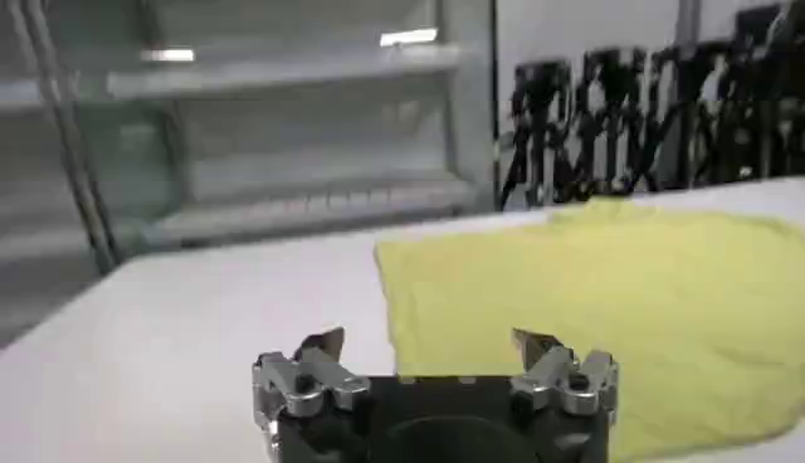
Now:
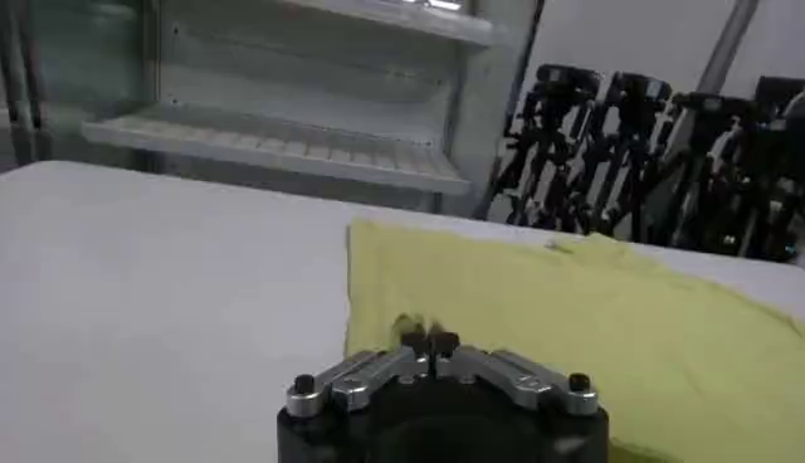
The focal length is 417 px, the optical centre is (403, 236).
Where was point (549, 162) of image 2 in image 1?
[547, 150]
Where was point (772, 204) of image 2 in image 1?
[781, 127]
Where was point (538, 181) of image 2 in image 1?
[543, 169]
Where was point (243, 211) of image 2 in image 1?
[289, 261]
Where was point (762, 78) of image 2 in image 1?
[739, 12]
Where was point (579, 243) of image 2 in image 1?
[579, 210]
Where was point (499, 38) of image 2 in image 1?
[470, 55]
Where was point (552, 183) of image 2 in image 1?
[555, 167]
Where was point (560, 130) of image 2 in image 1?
[549, 118]
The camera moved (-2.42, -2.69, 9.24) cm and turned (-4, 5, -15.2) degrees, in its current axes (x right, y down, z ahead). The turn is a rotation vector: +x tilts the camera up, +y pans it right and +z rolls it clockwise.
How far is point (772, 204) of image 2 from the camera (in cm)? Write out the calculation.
Same point in image 1: (781, 127)
Lens distortion: small
With the camera's turn undone = (781, 127) rotated by (4, -5, 15.2) degrees = (741, 198)
Disparity in x = 741 − 772 = -31 px
Pixels from centre = 741 − 403 = 338 px
Depth = (focal length × move right − pixels from centre × move ahead) / disparity = (417 × (-2.42) − 338 × 9.24) / (-31) = (-1009.14 − 3123.12) / (-31) = -4132.26 / (-31) = 133.3 cm
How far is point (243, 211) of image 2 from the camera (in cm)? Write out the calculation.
Same point in image 1: (289, 261)
Lens distortion: small
With the camera's turn undone = (289, 261) rotated by (4, -5, 15.2) degrees = (250, 196)
Disparity in y = 196 − 211 = -15 px
Pixels from centre = 196 − 236 = -40 px
Depth = (focal length × move down − pixels from centre × move ahead) / disparity = (417 × (-2.69) − (-40) × 9.24) / (-15) = (-1121.73 − (-369.6)) / (-15) = -752.13 / (-15) = 50.1 cm
